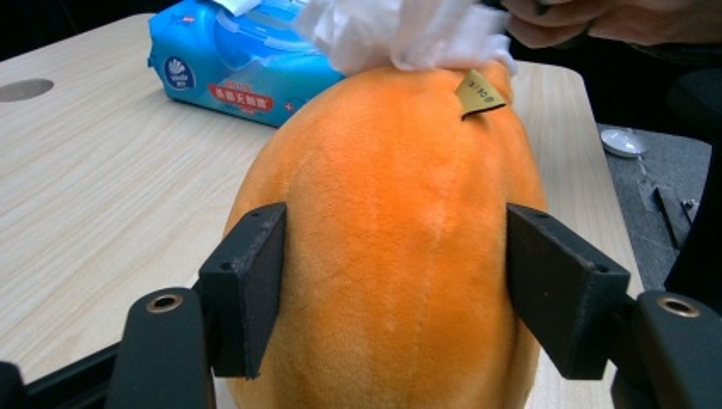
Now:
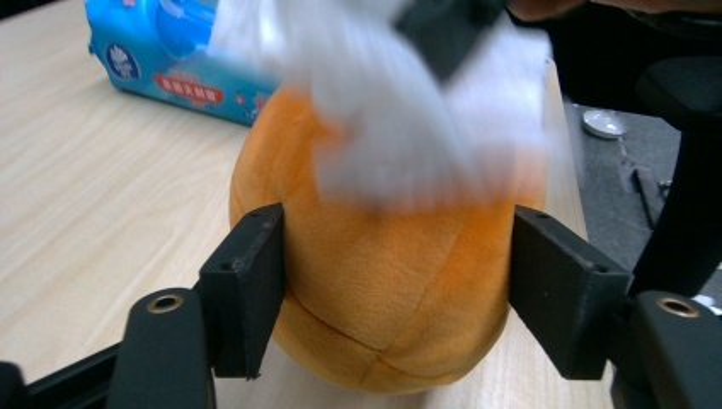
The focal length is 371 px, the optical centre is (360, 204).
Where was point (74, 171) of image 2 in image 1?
[136, 171]
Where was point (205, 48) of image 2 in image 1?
[259, 59]
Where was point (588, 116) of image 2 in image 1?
[606, 135]
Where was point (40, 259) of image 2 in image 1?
[112, 248]
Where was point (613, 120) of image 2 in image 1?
[632, 139]
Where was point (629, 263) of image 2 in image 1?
[653, 282]
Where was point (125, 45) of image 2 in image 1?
[183, 57]
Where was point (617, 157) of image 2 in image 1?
[637, 176]
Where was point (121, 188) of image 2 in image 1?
[181, 186]
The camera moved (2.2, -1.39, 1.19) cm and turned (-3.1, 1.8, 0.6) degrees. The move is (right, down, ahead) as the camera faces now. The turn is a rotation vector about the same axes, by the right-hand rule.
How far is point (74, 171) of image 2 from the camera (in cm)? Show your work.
In image 1: (136, 171)
Lens distortion: small
Corrected for the turn = (136, 171) rotated by (3.1, -1.8, -0.6) degrees = (118, 152)
Disparity in x = 118 - 74 = 44 px
Pixels from centre = 118 - 360 = -242 px
Depth = (focal length * move right - pixels from centre * move ahead) / disparity = (371 * 2.2 - (-242) * 1.19) / 44 = (816.2 - (-287.98)) / 44 = 1104.18 / 44 = 25.1 cm
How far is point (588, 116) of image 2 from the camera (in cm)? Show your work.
In image 1: (606, 135)
Lens distortion: small
Corrected for the turn = (606, 135) rotated by (3.1, -1.8, -0.6) degrees = (591, 113)
Disparity in x = 591 - 588 = 3 px, too small to triangulate
Depth by eye: about 147.6 cm
